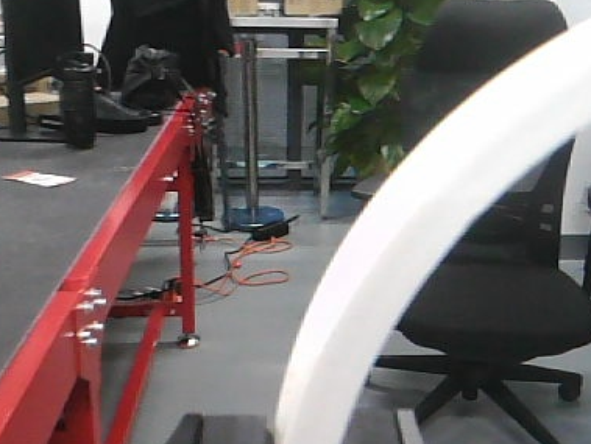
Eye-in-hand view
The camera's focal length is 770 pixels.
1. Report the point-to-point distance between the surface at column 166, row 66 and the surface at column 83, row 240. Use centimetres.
116
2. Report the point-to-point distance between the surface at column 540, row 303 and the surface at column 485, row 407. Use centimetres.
42
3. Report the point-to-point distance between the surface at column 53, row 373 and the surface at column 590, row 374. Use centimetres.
188
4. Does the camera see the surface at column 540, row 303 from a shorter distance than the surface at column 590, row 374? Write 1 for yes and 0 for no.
1
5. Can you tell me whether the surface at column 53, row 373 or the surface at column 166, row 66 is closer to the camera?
surface at column 53, row 373
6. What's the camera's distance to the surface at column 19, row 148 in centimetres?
174
